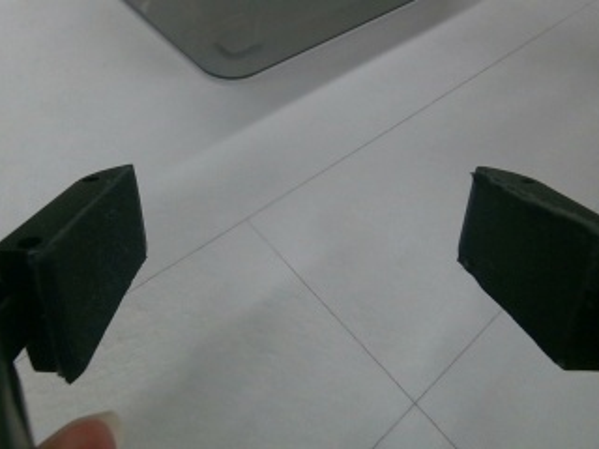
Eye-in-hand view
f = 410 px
Estimate the distance that separates the spot at pixel (583, 47) and the spot at pixel (152, 38). Use centimeters. Round it. Write numbers in words.
Twenty-seven centimetres
Does the gap between the lens and the spot at pixel (158, 101) exceed 32 centimetres?
No
How far does the camera sit from the spot at pixel (257, 189) (centimeters)? Round it. Write numbers in words.
Eighteen centimetres
Check whether the distance from the camera to the spot at pixel (111, 363) is below 32 centimetres.
Yes
